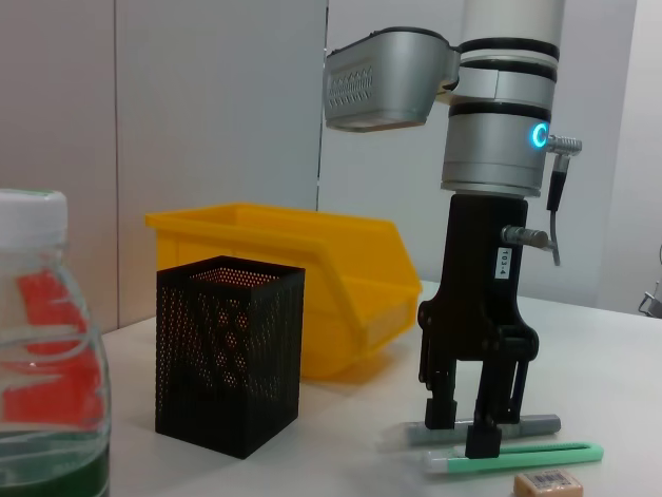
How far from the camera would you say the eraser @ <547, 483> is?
36.7 cm, roughly.
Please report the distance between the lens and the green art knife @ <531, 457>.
Around 40.6 cm.
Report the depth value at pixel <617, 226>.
Close to 194.4 cm.
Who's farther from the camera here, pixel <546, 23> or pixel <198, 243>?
That would be pixel <198, 243>.
